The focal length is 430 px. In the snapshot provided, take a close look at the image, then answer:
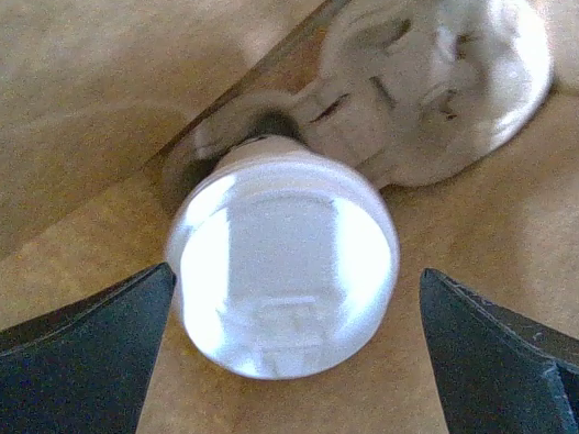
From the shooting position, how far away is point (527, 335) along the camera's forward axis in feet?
0.280

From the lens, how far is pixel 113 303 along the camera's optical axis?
0.110 metres

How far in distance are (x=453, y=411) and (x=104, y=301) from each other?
0.312 ft

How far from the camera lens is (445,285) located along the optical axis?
12.3 cm

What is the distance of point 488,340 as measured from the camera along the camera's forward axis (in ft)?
0.293

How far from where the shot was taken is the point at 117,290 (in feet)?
0.389

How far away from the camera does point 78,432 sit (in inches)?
3.67

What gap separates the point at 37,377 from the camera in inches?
3.14

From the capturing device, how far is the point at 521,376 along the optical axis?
0.246 ft

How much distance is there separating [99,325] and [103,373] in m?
0.012

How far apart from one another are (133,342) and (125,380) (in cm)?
1.0

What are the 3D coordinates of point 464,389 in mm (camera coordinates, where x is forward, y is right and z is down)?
(103, 43, 43)

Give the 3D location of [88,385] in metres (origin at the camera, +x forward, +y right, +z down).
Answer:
(0.097, -0.045, 0.038)

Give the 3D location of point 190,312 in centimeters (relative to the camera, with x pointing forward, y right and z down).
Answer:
(15.8, -3.6, 3.5)

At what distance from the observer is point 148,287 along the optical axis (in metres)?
0.132
